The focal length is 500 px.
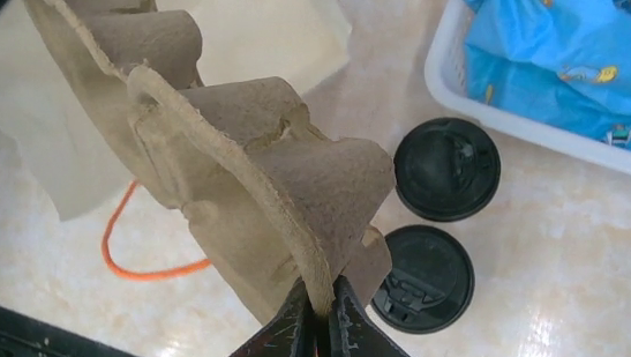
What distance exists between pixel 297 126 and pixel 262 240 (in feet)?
0.190

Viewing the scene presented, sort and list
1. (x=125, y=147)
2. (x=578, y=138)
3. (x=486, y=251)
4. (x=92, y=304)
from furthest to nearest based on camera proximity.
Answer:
(x=92, y=304)
(x=486, y=251)
(x=578, y=138)
(x=125, y=147)

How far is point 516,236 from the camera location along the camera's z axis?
1.567 feet

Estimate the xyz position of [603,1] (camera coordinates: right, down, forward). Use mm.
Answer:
(213, -130, 366)

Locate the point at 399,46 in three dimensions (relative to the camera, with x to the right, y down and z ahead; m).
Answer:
(0.093, -0.143, 0.553)

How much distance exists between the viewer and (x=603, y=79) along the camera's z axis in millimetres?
402

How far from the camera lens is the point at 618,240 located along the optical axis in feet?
1.489

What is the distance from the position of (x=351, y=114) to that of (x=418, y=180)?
15.8cm

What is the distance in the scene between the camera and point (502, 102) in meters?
0.451

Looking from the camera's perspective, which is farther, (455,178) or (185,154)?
(455,178)

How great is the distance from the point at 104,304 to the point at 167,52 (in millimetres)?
470

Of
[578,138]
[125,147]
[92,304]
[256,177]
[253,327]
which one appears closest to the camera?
[256,177]

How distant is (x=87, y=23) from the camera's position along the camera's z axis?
0.567ft

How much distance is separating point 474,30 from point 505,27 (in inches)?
1.22

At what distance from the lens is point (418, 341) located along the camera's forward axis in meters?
0.477

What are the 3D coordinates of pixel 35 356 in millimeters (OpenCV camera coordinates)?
(-324, 206, 573)

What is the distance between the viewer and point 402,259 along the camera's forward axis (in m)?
0.402

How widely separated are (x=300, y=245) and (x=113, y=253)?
1.741 ft

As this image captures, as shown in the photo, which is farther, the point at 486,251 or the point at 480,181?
the point at 486,251

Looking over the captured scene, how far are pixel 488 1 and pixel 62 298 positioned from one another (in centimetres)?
55.0

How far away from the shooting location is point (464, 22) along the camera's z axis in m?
0.443

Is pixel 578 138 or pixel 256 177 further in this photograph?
pixel 578 138

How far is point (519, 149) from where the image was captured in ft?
1.629
